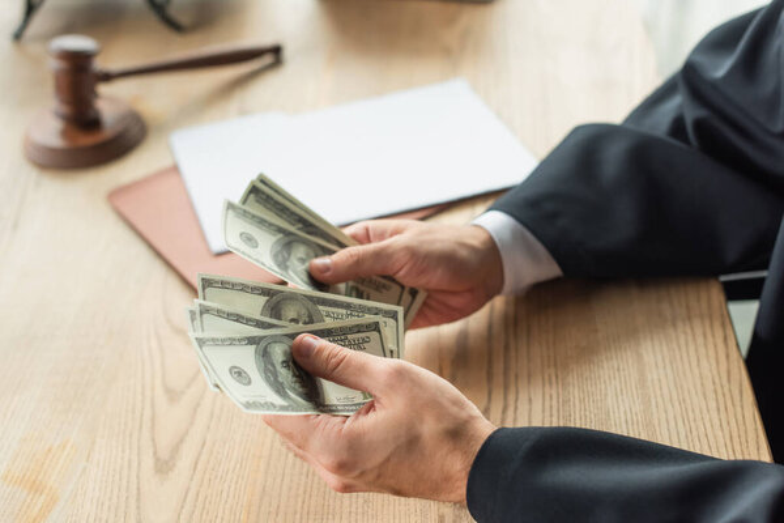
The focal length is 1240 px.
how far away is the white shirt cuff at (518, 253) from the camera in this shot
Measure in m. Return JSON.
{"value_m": 0.941}
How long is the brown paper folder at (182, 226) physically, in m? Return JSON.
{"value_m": 0.273}
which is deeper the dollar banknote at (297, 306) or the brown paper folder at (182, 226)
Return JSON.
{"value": "brown paper folder"}
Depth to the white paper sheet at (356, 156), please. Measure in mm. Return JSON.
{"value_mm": 1094}
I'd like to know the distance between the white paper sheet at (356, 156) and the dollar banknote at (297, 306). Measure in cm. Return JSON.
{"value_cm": 26.6}
